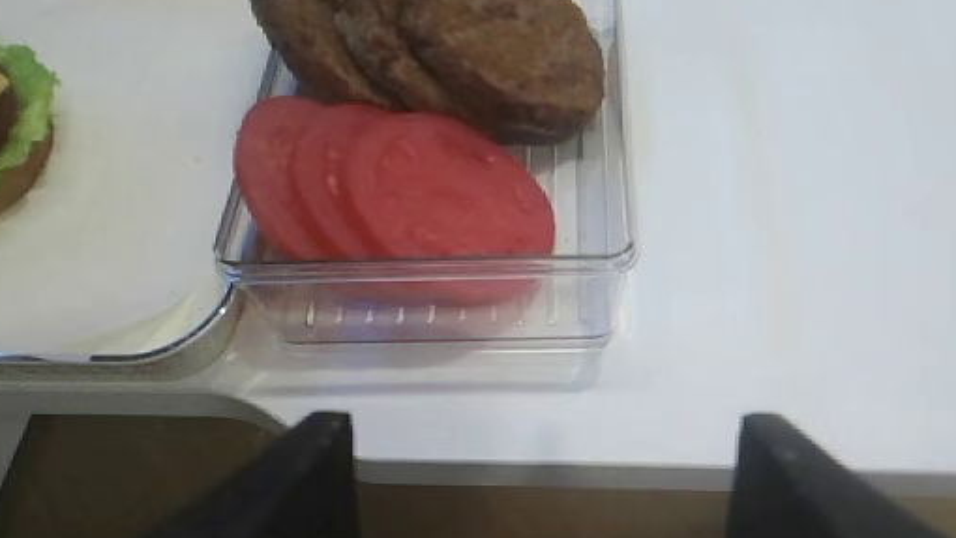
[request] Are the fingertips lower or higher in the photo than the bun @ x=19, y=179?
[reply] lower
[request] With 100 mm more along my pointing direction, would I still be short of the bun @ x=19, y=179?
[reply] yes
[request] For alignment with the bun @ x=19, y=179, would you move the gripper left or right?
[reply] left
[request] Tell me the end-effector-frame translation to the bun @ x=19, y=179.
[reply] 203 mm left, 23 mm down, 247 mm forward
